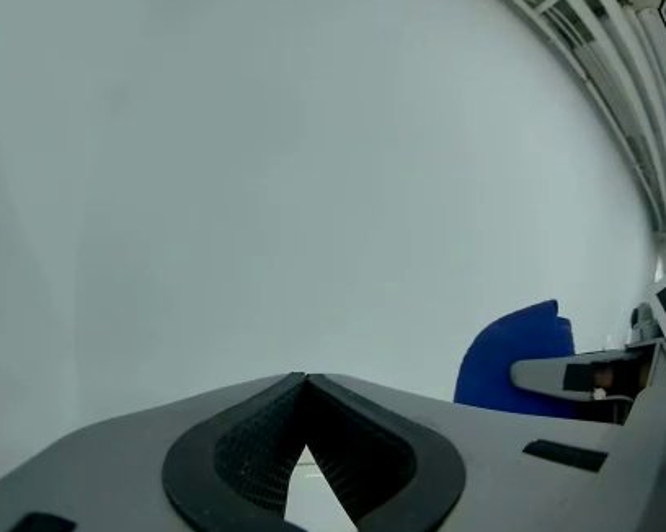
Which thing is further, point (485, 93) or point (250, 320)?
point (485, 93)

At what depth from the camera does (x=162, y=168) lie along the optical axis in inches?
19.47

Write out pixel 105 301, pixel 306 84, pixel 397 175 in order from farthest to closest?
pixel 397 175 > pixel 306 84 > pixel 105 301

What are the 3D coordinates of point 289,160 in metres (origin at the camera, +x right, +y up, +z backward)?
(-0.108, 0.275, -0.600)

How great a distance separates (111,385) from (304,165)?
0.842m

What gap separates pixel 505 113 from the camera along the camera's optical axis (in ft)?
2.811

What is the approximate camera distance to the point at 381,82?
0.658 metres

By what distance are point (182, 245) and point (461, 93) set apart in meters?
1.070

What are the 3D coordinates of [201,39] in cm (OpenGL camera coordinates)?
(-34.4, 63.3, -46.8)

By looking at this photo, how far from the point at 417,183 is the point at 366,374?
24.45 inches

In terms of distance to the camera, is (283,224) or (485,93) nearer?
(283,224)

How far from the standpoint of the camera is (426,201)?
2.476ft

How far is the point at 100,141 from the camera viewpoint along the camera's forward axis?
41.7 centimetres

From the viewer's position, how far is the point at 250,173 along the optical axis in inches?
22.52

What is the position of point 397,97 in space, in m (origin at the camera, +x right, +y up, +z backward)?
(0.217, 0.528, -0.681)

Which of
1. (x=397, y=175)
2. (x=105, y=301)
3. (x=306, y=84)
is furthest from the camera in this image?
(x=397, y=175)

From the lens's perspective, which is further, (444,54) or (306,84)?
(444,54)

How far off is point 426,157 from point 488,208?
334 millimetres

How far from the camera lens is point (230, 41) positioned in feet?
1.629

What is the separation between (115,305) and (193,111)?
0.552m

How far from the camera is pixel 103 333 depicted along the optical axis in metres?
0.487

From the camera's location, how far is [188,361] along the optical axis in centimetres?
57.7

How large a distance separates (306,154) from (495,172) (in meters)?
0.750
